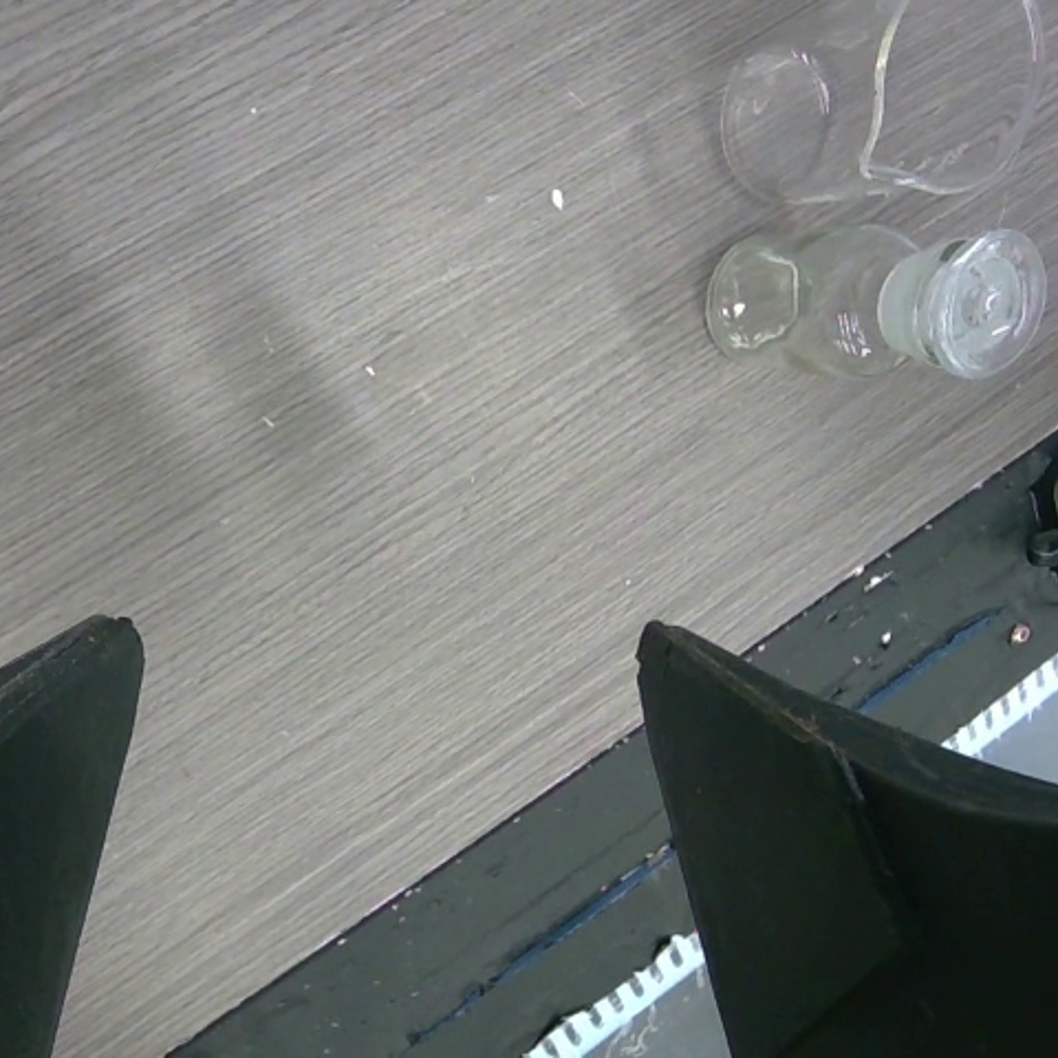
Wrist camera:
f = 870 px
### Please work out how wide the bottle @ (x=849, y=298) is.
It measures about 1.6 inches.

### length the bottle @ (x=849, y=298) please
It comes to about 3.8 inches.

